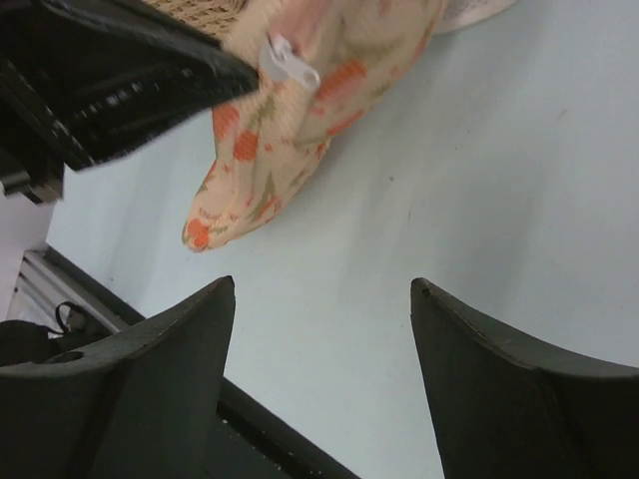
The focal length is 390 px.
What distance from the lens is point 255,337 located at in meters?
0.398

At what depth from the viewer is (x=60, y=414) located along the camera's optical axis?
5.3 centimetres

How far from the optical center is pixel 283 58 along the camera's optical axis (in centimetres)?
15.5

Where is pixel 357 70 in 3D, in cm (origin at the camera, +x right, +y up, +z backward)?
(1.6, 8.3, -18.7)

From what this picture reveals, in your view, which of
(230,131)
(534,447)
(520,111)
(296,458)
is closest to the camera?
(534,447)

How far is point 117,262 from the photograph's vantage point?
544mm

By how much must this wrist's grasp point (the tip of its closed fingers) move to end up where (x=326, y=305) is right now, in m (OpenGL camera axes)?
(0.004, -0.041, -0.208)

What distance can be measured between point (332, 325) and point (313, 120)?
207 millimetres

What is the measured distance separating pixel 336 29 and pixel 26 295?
763mm

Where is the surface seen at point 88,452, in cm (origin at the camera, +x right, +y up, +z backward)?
(-3.8, -3.4, -6.3)

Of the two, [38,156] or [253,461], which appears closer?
[38,156]

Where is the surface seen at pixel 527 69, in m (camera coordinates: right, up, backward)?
(0.152, 0.129, -0.288)

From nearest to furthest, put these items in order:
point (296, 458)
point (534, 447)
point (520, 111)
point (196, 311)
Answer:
1. point (534, 447)
2. point (196, 311)
3. point (520, 111)
4. point (296, 458)

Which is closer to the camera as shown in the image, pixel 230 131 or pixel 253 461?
pixel 230 131

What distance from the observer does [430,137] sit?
1.058ft

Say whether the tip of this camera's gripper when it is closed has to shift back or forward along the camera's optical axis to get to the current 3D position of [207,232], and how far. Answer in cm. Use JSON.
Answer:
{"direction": "forward", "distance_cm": 13.4}

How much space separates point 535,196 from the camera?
0.908ft

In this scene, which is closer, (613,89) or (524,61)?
(613,89)

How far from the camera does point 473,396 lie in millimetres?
86

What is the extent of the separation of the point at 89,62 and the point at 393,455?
1.065 ft

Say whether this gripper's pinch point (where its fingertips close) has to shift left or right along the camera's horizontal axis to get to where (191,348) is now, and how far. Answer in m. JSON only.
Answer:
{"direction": "left", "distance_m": 0.034}

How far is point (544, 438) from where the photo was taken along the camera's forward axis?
0.060m

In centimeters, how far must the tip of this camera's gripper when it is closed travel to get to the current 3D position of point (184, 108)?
10.0

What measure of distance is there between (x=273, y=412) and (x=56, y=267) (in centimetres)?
48.9

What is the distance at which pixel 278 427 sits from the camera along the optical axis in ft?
1.226

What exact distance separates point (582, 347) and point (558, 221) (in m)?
0.085

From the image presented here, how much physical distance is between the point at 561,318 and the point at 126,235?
0.520 m
